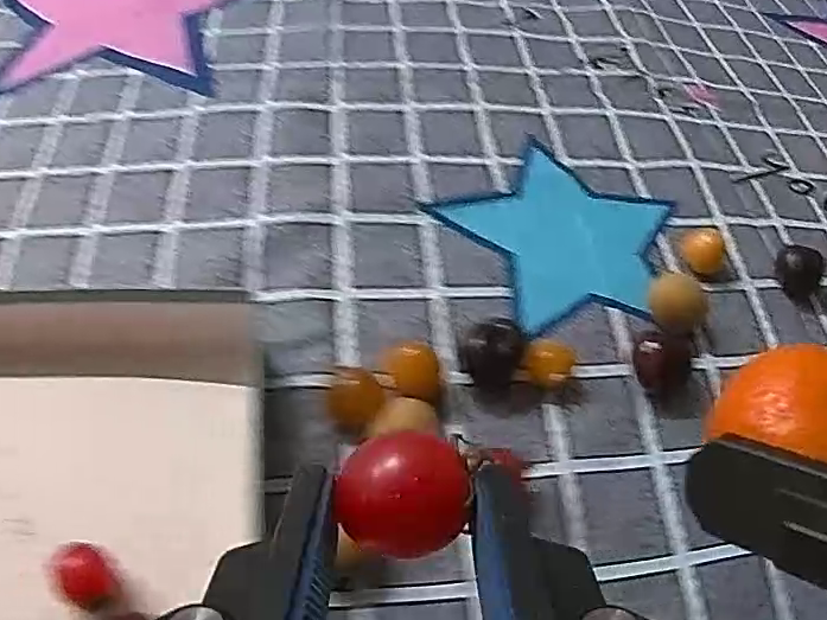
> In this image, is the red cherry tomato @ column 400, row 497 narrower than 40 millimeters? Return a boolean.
True
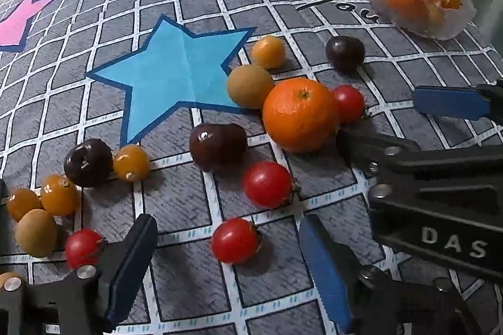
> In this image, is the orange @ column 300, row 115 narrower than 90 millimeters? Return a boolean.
True
